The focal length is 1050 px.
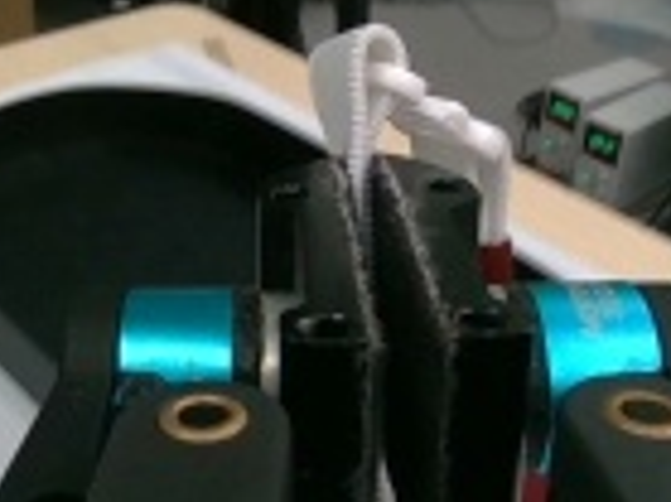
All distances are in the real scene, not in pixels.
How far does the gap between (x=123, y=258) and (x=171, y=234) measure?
2.5 cm

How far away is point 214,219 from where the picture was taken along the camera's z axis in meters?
0.436

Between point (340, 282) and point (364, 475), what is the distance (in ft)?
0.051

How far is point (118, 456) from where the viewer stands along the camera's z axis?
0.064 m

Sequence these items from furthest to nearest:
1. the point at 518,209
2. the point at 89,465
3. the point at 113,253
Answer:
the point at 518,209 > the point at 113,253 > the point at 89,465

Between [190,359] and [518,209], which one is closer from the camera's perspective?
[190,359]

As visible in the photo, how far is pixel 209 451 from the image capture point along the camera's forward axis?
2.56 inches

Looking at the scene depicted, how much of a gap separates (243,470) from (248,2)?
1.449 metres

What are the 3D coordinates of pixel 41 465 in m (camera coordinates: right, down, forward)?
(-0.021, 0.015, 0.072)

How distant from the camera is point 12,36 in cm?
200.5

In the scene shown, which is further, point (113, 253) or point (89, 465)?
point (113, 253)

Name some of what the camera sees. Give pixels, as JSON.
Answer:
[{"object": "white plastic hanger hook", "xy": [398, 108]}]

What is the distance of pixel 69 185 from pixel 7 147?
0.116 feet

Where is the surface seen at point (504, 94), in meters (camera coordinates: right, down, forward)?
(0.331, -0.314, 2.118)

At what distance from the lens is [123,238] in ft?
1.385

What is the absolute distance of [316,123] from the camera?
1.817 ft

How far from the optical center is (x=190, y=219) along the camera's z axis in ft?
1.428

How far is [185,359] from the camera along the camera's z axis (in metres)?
0.082
